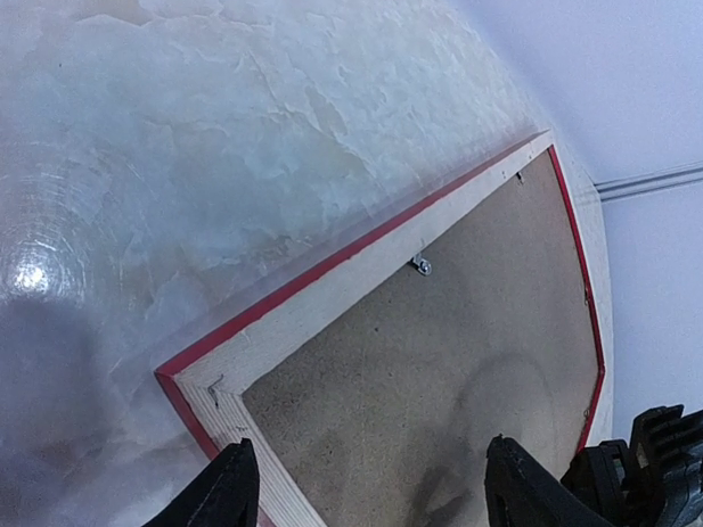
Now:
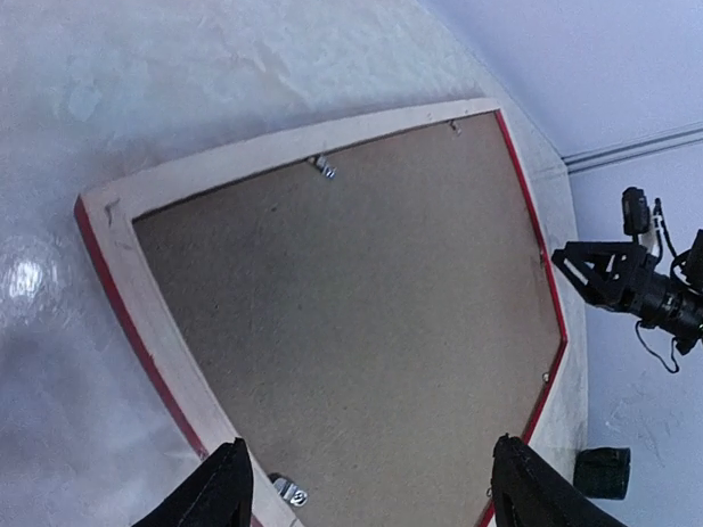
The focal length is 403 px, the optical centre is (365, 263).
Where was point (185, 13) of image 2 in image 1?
[217, 51]
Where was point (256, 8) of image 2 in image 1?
[305, 42]
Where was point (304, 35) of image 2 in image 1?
[361, 77]
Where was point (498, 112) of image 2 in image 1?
[551, 148]
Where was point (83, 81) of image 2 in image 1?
[84, 161]
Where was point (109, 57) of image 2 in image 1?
[119, 122]
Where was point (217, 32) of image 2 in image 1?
[259, 78]
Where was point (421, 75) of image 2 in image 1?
[477, 116]
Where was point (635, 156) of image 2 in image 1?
[668, 186]
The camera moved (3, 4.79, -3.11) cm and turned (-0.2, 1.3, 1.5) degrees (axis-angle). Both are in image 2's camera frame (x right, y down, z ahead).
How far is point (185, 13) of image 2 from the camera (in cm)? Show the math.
In image 1: (217, 51)
Lens distortion: too large to triangulate
Estimated depth ≈ 16.8 cm
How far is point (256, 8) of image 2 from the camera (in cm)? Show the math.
In image 1: (305, 42)
Lens distortion: too large to triangulate
Estimated depth ≈ 20.5 cm
